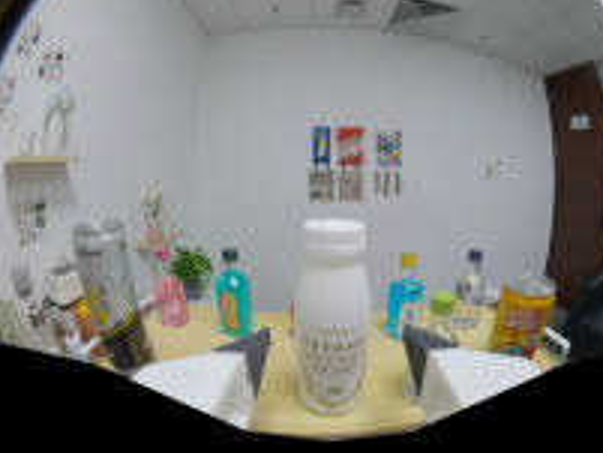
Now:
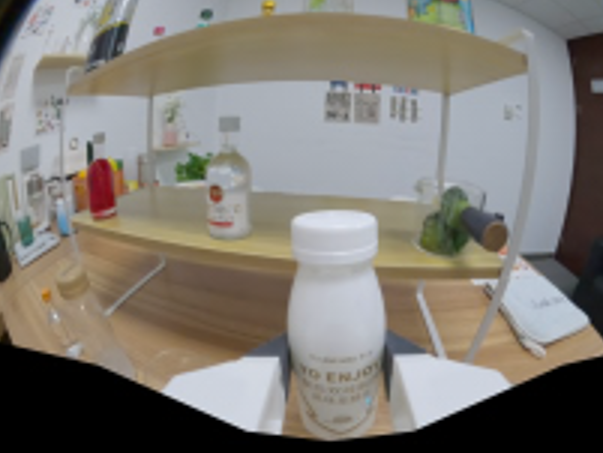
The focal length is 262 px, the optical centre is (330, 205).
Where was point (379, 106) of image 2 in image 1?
[363, 183]
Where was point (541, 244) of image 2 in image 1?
hidden
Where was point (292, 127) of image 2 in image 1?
[276, 208]
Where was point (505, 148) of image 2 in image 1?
[487, 206]
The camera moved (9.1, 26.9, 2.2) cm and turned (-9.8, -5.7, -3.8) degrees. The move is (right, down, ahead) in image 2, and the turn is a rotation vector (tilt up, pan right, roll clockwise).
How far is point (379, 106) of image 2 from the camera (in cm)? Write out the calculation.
In image 1: (363, 183)
Lens distortion: too large to triangulate
Depth by eye ≈ 186.2 cm
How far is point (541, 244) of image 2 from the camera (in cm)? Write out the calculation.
In image 1: hidden, so can't triangulate
Depth by eye ≈ 207.6 cm
